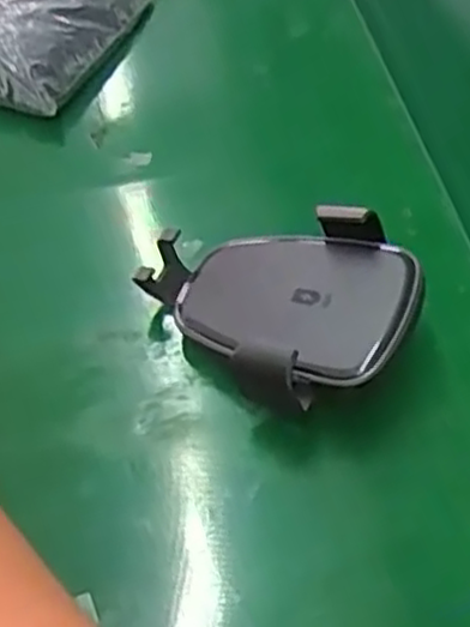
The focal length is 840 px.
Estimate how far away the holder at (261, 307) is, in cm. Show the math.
Endpoints: (133, 282), (424, 282)
True size ≈ 12.3 cm
Size in pixels = 424 - 133 = 291 px
Distance = focal length × true size / size in pixels = 840 × 12.3 / 291 = 35.5 cm
